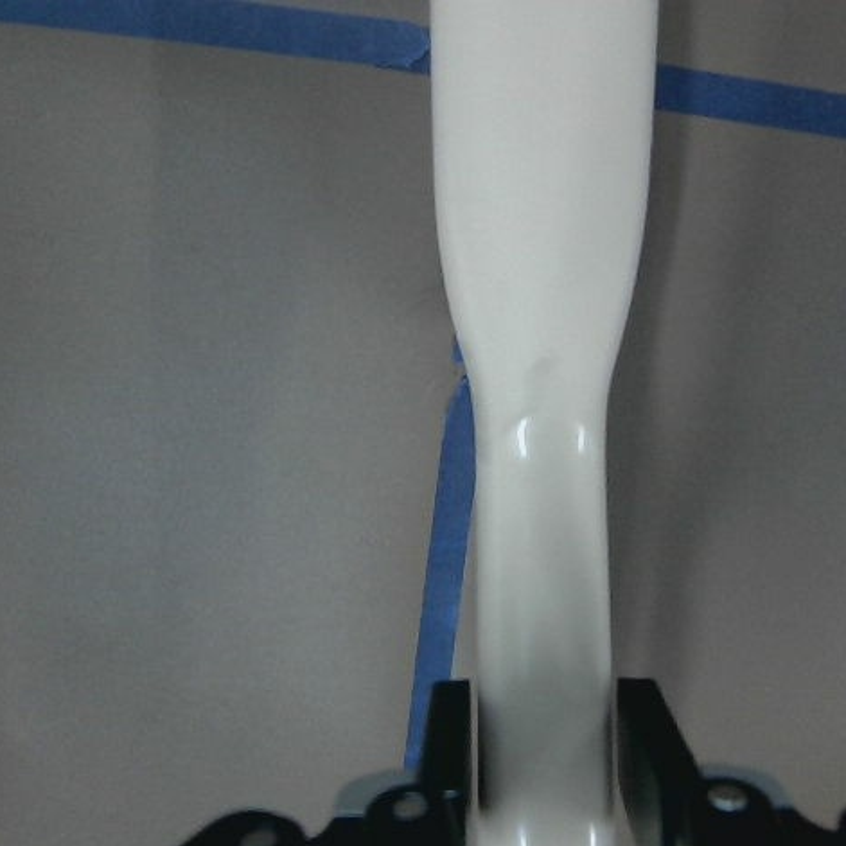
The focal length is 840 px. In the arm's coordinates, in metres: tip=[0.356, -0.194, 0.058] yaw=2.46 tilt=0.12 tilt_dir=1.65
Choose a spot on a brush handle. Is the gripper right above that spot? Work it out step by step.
Brush handle: at (543, 81)
Spot straight below the gripper: (542, 731)
Error right in the image ≈ 0.003 m
Error up in the image ≈ 0.120 m
Image right, in the arm's axes = (cos(yaw), sin(yaw)) = (cos(2.46), sin(2.46)) = (-0.777, 0.630)
Image up, in the arm's axes = (-sin(yaw), cos(yaw)) = (-0.630, -0.777)
Move = error right * image right + error up * image up = 0.003 * (-0.777, 0.630) + 0.120 * (-0.630, -0.777) = (-0.078, -0.091) m
Goal = tip + move = (0.356, -0.194) + (-0.078, -0.091) = (0.278, -0.285) m
Length of the move = sqrt((-0.078)^2 + (-0.091)^2) = 0.120 m
Lined up (within 0.02 m)? 0.120 >= 0.02, so no
